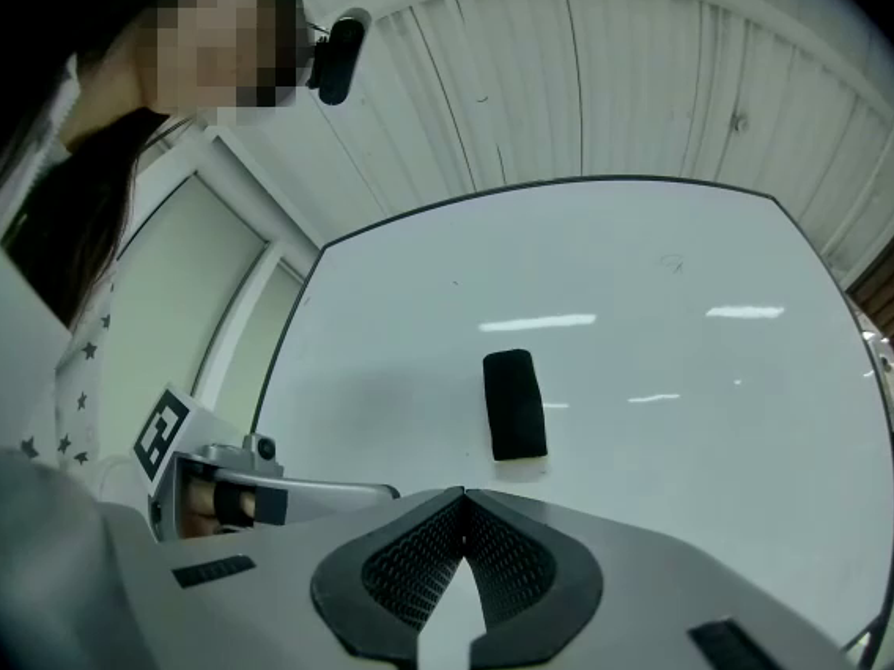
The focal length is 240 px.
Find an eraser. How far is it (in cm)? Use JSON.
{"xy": [515, 404], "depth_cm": 24.3}
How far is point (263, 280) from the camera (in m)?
1.506
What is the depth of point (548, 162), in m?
1.122
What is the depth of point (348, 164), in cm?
113.1
